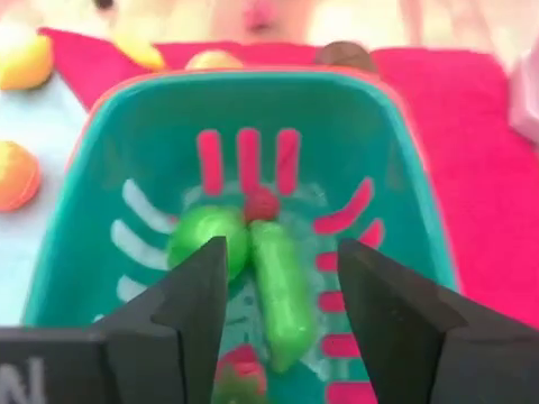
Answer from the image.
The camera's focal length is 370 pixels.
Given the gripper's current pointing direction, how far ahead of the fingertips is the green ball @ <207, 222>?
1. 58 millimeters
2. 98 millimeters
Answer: 2.
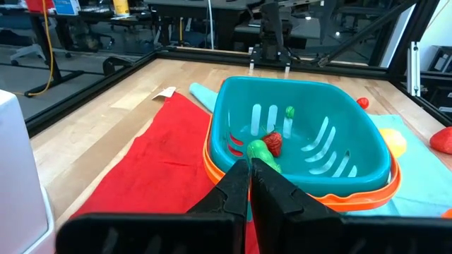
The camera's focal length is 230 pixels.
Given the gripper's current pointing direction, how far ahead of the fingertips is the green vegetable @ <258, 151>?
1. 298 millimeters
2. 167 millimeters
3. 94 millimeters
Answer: 2.
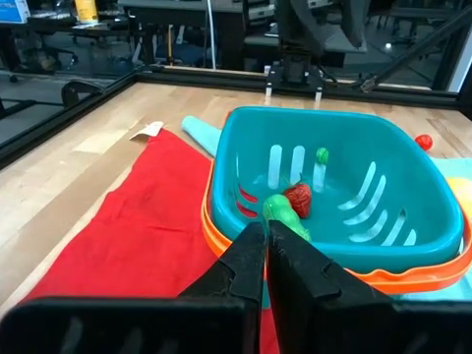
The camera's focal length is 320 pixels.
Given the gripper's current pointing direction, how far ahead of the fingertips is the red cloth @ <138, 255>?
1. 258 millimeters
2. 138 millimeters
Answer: 2.
